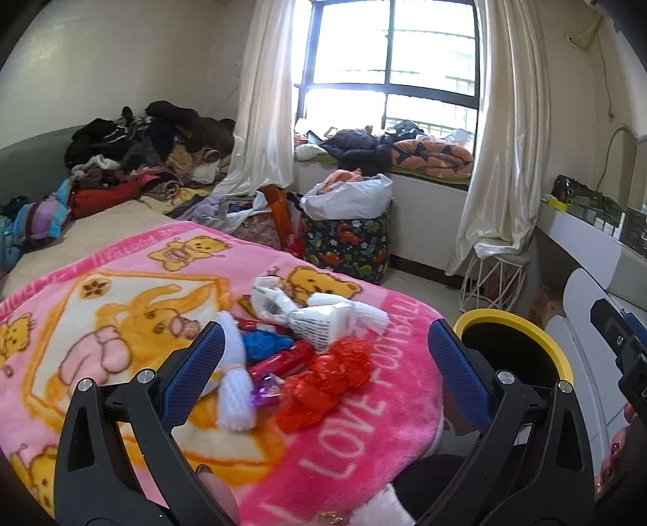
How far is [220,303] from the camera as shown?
0.395 meters

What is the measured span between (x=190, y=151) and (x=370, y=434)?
1.792 metres

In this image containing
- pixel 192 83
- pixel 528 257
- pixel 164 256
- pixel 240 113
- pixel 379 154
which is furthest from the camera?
pixel 192 83

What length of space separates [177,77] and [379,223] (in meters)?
2.442

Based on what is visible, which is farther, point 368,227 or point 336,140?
point 336,140

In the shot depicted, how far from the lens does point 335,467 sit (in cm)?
18.5

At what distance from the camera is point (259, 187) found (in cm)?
168.0

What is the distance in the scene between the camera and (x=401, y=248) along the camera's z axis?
165.8cm

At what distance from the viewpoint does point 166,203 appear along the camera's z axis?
1389 millimetres

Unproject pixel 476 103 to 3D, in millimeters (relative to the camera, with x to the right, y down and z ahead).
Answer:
(1331, -1330, 1558)

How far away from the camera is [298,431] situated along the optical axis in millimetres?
220

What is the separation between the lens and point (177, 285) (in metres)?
0.447

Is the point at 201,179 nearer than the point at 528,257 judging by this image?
No

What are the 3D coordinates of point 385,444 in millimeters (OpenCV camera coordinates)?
(69, 209, 214)

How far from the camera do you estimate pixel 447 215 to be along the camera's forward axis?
4.628 ft

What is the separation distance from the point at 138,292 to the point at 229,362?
0.312m

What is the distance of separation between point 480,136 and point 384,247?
862mm

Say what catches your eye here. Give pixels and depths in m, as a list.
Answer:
- white foam sleeve (234, 392): 0.214 m
- blue scrap (265, 344): 0.306 m
- pink blanket (364, 424): 0.235 m
- dinosaur-print basket (347, 242): 1.309 m
